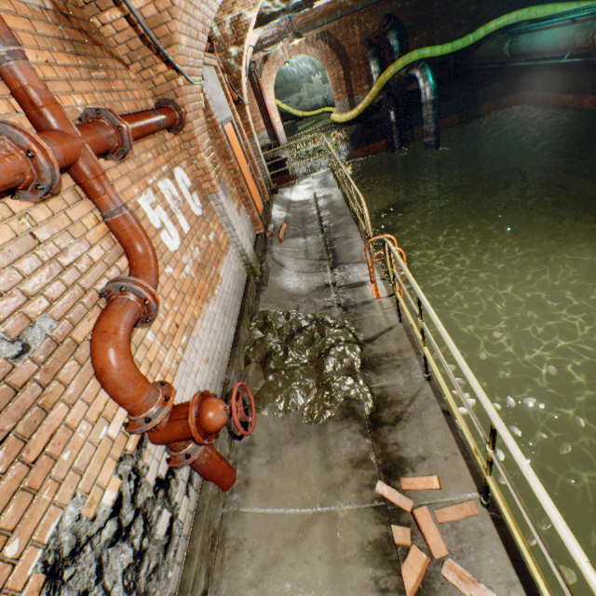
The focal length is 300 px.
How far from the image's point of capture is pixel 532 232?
12.8m

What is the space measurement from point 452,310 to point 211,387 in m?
10.3

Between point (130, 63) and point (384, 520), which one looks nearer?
point (384, 520)

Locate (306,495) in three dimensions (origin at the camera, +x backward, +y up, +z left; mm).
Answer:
(-2707, -1798, -80)

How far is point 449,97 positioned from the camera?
49.3 ft

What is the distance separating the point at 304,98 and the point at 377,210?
1338cm

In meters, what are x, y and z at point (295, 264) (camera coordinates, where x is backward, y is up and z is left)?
(-6.11, 0.68, 0.05)

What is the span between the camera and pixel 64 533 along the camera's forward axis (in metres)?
1.46

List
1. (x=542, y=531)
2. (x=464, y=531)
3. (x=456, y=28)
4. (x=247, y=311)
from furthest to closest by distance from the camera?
(x=456, y=28), (x=542, y=531), (x=247, y=311), (x=464, y=531)

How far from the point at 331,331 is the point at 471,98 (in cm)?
1629

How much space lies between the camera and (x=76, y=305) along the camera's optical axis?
1854 millimetres

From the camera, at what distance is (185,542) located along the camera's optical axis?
2205 mm

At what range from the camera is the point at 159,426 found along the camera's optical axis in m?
2.07

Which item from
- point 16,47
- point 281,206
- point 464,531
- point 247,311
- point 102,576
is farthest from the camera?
point 281,206

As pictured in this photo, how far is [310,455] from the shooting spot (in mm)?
2988

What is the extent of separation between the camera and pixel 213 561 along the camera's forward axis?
2295mm

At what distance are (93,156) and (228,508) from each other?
2.94 meters

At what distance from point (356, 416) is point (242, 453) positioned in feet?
4.05

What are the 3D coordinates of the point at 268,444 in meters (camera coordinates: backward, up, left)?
(-3.06, -1.51, 0.30)

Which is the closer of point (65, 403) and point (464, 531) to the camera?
point (65, 403)

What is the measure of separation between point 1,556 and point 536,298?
1331cm

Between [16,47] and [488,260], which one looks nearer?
[16,47]

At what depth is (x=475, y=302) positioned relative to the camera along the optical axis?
11.1 metres
